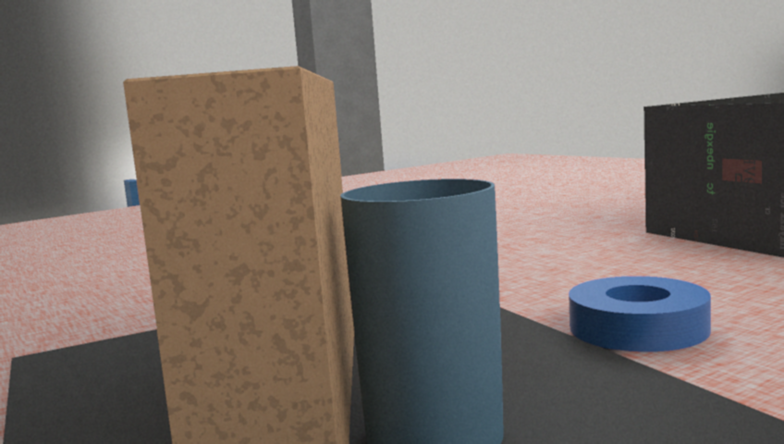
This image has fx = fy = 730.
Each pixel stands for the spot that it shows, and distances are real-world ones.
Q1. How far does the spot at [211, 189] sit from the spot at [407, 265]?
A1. 2.8 inches

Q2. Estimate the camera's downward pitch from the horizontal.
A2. 10 degrees

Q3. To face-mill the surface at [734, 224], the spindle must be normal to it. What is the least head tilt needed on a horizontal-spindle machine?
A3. 0 degrees

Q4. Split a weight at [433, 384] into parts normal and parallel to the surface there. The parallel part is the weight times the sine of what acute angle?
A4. 89 degrees

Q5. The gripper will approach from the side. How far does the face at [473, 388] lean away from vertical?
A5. 1 degree

